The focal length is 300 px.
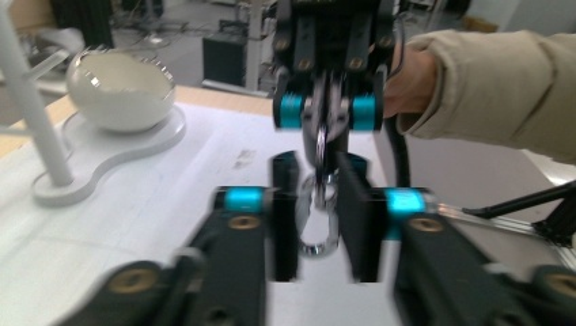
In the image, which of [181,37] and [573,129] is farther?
[181,37]

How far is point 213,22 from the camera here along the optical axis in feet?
12.949

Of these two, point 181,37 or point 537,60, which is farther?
point 181,37

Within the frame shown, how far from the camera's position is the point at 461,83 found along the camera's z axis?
0.818 ft

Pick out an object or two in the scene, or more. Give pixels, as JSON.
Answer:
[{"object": "metal ring", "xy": [319, 224]}, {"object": "white bowl", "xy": [121, 87]}]

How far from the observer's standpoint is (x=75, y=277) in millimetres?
255

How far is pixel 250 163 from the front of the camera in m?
0.428

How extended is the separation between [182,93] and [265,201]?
1.962 feet

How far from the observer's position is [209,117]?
0.516m

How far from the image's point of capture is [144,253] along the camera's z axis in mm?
285

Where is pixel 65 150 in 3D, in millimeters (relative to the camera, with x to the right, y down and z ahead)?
(-285, -15, 377)

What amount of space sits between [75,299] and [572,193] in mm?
1761

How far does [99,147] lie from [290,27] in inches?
13.33

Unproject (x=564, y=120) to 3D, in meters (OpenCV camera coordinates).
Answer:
(0.251, -0.038, 0.264)

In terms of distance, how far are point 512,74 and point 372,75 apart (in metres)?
0.173

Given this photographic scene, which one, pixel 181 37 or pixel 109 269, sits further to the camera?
pixel 181 37

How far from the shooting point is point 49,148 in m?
0.298

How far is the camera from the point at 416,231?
0.068 metres
